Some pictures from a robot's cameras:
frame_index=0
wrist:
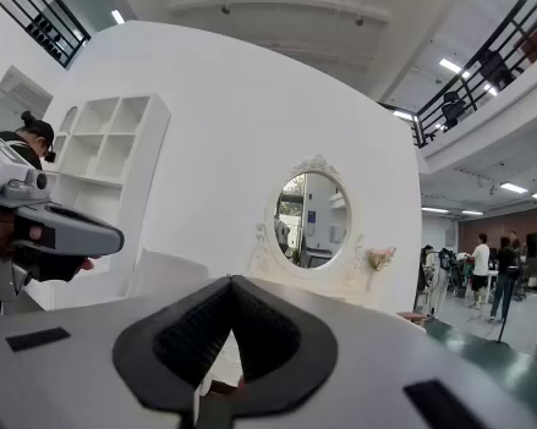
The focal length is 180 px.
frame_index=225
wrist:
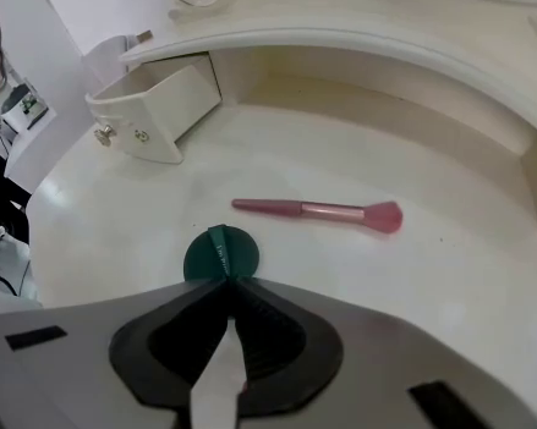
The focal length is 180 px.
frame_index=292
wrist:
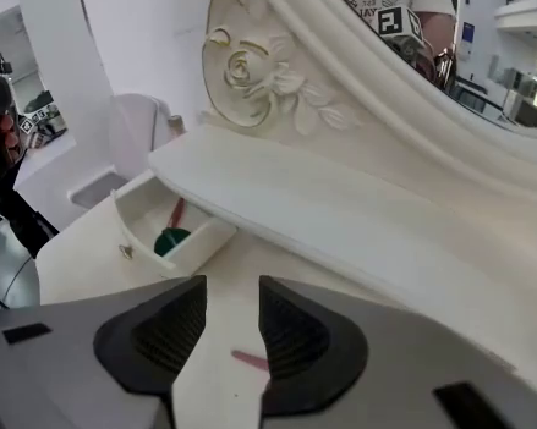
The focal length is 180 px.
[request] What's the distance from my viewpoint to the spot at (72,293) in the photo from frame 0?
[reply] 53.6 cm.
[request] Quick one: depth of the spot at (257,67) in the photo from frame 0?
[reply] 124.3 cm.
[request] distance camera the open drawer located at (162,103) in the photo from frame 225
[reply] 12.4 cm.
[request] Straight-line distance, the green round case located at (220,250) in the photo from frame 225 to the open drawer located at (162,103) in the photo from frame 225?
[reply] 13.5 cm.
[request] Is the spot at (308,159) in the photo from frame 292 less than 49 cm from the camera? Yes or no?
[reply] Yes.
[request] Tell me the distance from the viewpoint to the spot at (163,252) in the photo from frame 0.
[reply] 107.0 cm.
